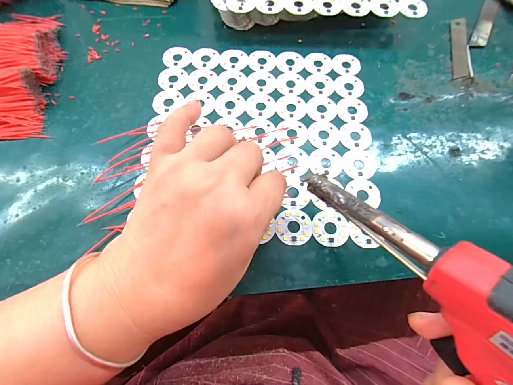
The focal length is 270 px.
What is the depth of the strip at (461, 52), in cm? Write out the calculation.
Edges: (457, 18), (463, 79)
Real size ≈ 7.0 cm
Size in the image = √((463 - 457)² + (79 - 18)²) = 61 px
Distance from the camera = focal length · real size / size in the image = 270 · 7.0 / 61 = 31.0 cm
